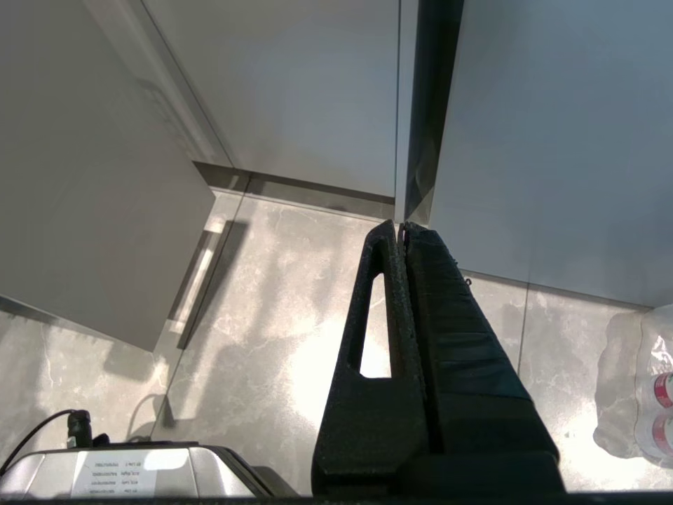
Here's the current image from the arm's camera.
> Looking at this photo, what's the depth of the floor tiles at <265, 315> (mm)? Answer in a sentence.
The distance between the lens and the floor tiles at <265, 315> is 824 millimetres.
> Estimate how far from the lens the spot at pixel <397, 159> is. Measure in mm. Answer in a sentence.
The spot at pixel <397, 159> appears at a camera distance of 683 millimetres.
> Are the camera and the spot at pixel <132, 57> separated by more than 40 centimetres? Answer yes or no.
yes
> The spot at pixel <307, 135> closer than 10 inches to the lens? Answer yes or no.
no
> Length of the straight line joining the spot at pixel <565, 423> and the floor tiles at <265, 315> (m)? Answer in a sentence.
In the real scene, the spot at pixel <565, 423> and the floor tiles at <265, 315> are separated by 0.539 metres, point to point.
